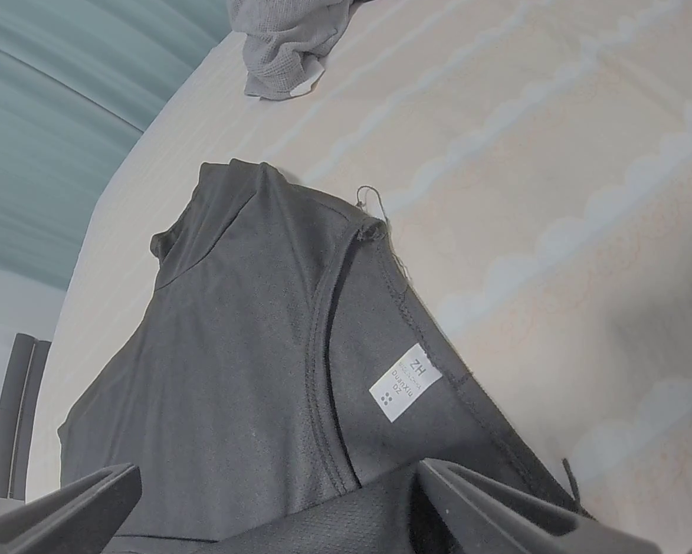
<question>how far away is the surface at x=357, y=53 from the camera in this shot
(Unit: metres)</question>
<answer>Roughly 0.286 metres.</answer>
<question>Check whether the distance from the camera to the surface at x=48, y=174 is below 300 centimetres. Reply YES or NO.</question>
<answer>YES.</answer>
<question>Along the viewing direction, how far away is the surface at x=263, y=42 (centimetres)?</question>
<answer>It's 28.4 centimetres away.</answer>
